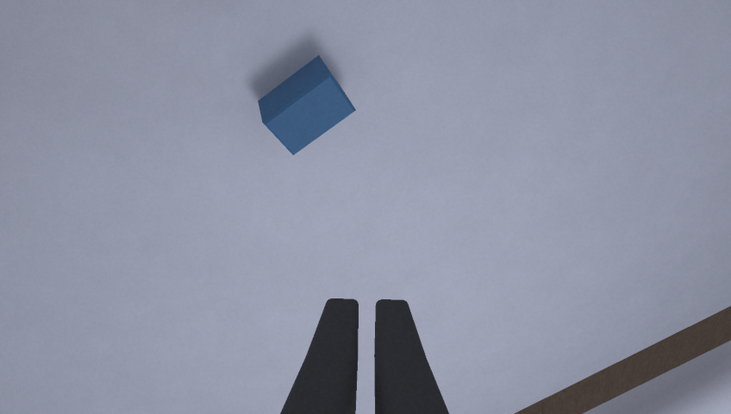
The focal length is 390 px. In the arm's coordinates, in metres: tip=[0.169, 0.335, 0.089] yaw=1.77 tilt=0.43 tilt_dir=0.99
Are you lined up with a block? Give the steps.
Block: pixel (304, 106)
Going straight down, the gripper lands at: (293, 121)
Error right in the picture ≈ 0.005 m
Error up in the picture ≈ 0.006 m
Picture right, in the arm's axes = (cos(yaw), sin(yaw)) = (cos(1.77), sin(1.77)) = (-0.198, 0.980)
Picture up, in the arm's axes = (-sin(yaw), cos(yaw)) = (-0.980, -0.198)
Move = error right × picture right + error up × picture up = 0.005 × (-0.198, 0.980) + 0.006 × (-0.980, -0.198) = (-0.007, 0.004) m
Goal = tip + move = (0.169, 0.335) + (-0.007, 0.004) = (0.162, 0.339) m
Distance to move = √((-0.007)² + 0.004²) = 0.008 m
Lined up (within 0.02 m)? 0.008 < 0.02, so yes
